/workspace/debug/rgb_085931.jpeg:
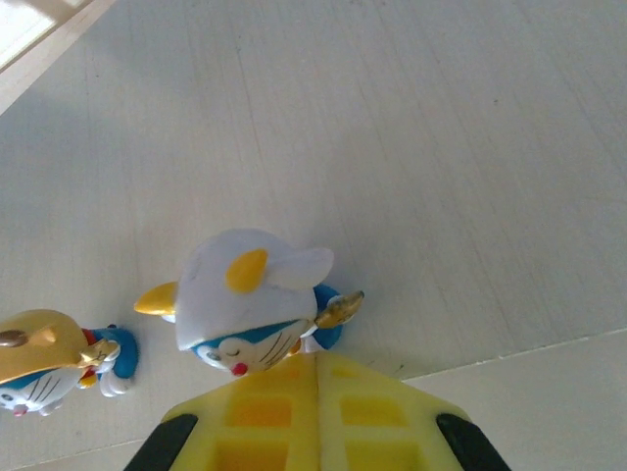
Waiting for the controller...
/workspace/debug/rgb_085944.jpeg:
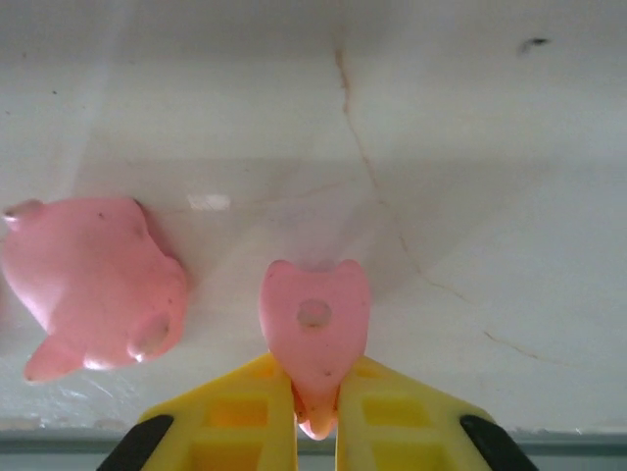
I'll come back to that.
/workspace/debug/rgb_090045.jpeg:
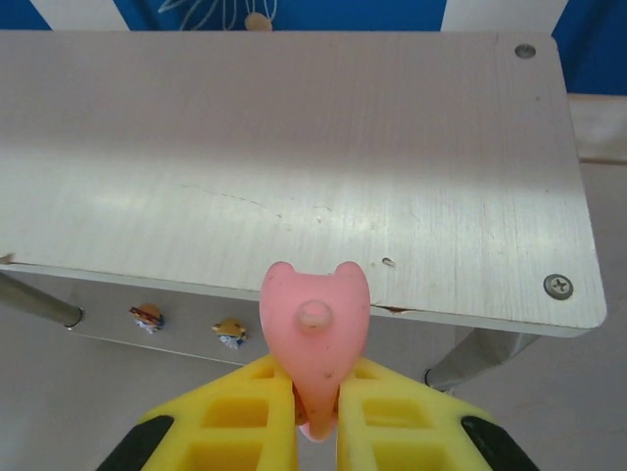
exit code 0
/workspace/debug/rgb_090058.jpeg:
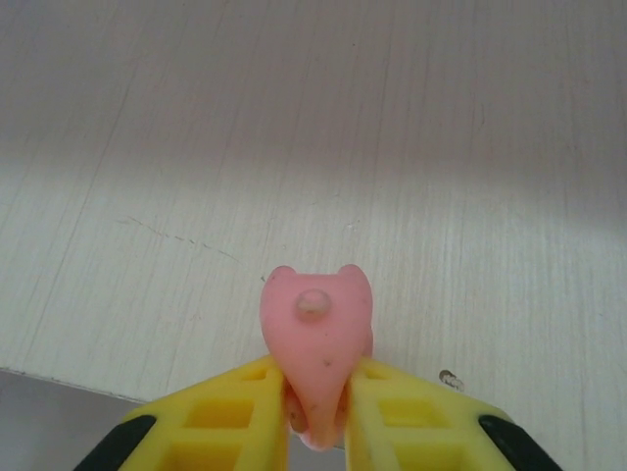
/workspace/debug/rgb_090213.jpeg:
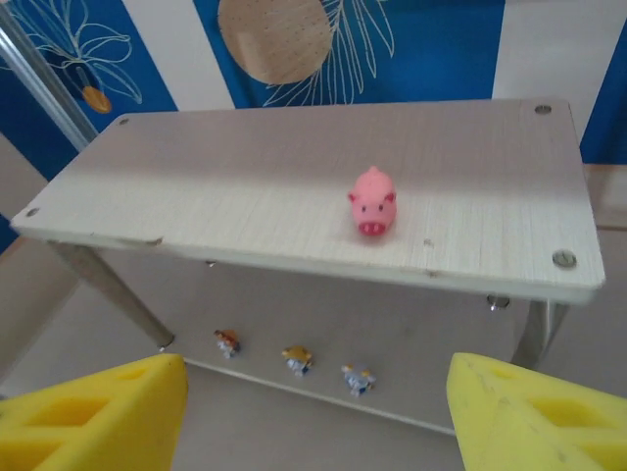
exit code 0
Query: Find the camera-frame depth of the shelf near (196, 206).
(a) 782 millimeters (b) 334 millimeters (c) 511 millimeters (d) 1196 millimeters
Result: b
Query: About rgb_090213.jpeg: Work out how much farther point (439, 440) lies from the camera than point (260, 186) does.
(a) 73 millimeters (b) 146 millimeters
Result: b
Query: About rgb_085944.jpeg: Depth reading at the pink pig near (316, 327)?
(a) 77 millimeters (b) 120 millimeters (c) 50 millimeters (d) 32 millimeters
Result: a
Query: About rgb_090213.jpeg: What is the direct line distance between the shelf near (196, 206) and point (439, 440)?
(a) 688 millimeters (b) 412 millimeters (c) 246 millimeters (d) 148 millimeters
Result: b
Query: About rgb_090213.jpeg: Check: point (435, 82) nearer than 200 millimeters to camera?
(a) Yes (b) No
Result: b
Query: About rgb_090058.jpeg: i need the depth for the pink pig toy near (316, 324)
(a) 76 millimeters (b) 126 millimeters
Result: a
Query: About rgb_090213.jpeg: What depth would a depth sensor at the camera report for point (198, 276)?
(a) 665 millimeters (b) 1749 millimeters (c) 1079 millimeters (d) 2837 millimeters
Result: a
